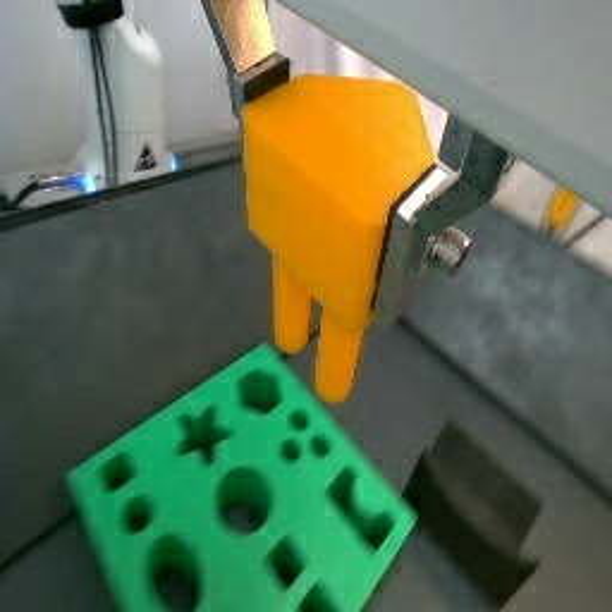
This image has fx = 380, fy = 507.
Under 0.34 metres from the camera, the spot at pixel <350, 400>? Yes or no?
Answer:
No.
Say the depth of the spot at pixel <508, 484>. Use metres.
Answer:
0.430 metres.
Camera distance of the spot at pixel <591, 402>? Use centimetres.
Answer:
50.5 centimetres.
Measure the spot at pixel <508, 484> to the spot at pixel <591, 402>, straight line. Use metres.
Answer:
0.182 metres.
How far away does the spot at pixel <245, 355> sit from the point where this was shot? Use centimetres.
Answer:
48.8 centimetres.
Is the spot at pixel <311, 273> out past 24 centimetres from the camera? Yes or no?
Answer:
No.
